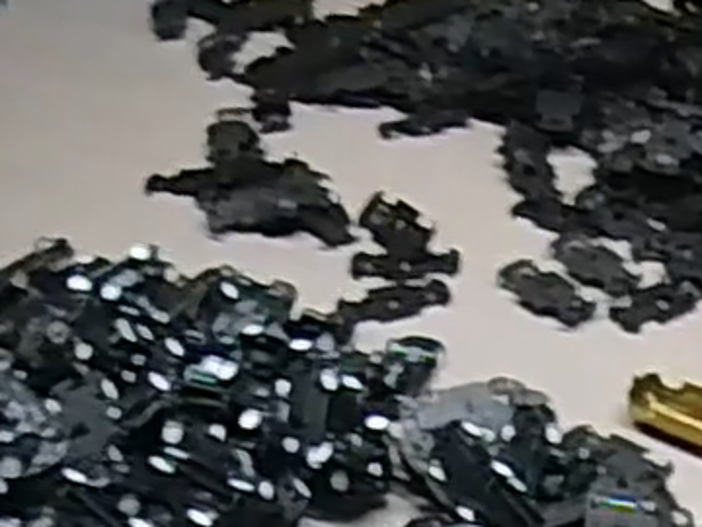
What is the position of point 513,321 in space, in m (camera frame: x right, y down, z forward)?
(0.090, 0.032, 0.712)

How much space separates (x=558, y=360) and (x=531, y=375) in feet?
0.070

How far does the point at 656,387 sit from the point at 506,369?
0.084 metres

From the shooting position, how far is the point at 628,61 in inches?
35.16

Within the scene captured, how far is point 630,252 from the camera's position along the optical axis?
2.474 ft

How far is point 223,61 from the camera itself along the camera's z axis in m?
1.040

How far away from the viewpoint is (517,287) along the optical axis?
2.403 feet

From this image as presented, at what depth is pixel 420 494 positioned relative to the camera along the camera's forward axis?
607mm

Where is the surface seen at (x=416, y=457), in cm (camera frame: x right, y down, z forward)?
(3.1, 9.3, 61.8)

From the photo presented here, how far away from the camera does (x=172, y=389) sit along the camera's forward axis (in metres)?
0.594

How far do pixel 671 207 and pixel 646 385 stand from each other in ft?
0.589

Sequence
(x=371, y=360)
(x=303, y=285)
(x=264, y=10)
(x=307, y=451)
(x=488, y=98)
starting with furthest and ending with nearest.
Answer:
(x=264, y=10), (x=488, y=98), (x=303, y=285), (x=371, y=360), (x=307, y=451)

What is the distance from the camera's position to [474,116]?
0.921m

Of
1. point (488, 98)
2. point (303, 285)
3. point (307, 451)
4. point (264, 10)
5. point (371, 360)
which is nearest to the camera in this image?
point (307, 451)

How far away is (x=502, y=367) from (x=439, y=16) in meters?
0.428

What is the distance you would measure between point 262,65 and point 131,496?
1.793ft

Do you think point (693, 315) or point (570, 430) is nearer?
point (570, 430)

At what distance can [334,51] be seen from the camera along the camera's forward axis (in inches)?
40.04

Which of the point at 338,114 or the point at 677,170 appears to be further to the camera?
the point at 338,114

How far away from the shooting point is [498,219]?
800 mm

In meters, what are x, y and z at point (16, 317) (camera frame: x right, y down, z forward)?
(-0.171, 0.028, 0.680)

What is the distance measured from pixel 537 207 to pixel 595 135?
89mm
